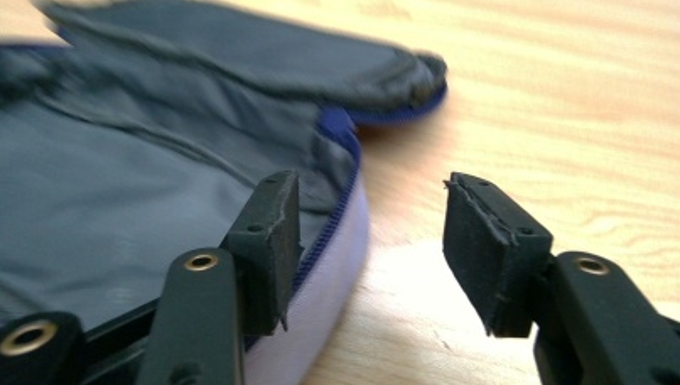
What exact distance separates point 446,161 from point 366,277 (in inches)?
2.85

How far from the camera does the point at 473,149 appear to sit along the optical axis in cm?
18.2

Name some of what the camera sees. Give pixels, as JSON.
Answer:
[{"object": "pouch", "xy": [156, 156]}]

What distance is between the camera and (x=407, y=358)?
0.127 meters

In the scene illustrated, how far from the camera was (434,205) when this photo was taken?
16.3 cm

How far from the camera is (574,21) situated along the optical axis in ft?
0.817

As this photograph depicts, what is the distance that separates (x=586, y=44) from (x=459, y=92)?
0.103m

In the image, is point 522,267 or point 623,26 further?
point 623,26

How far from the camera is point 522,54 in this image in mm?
227

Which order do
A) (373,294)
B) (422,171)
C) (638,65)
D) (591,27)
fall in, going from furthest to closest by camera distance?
1. (591,27)
2. (638,65)
3. (422,171)
4. (373,294)

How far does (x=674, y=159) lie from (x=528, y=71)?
0.281 ft

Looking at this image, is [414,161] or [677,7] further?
[677,7]

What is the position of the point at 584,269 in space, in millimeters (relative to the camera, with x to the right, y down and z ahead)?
(43, 14, 64)

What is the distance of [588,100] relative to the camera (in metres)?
0.203

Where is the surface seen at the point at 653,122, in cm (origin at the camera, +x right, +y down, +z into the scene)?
(16.8, -3.7, 19.2)

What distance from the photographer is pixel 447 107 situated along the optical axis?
0.200m

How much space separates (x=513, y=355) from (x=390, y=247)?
5.8 cm

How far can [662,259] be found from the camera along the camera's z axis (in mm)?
147
